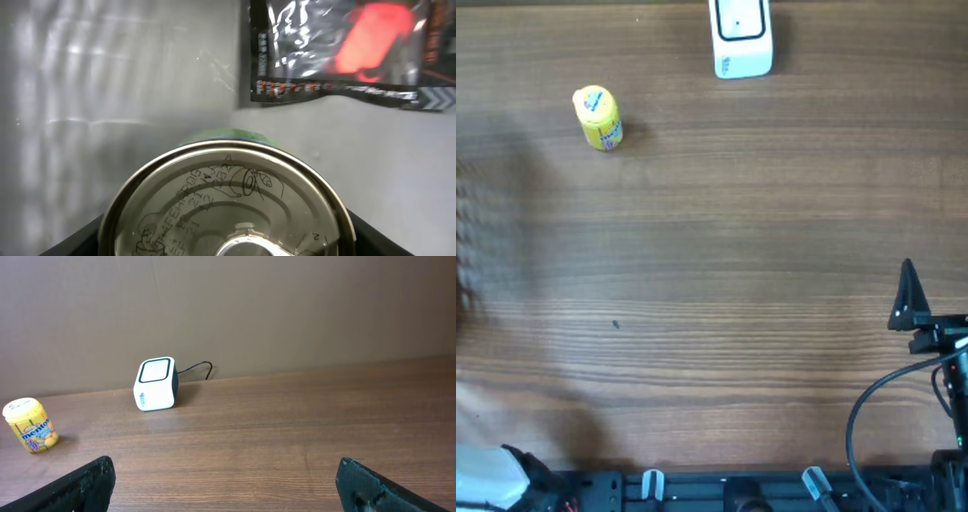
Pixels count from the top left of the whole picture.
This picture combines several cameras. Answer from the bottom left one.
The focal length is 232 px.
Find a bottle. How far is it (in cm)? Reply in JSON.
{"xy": [32, 427], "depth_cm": 42.7}
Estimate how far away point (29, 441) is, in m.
0.43
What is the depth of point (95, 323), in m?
0.62
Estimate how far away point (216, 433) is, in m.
0.42
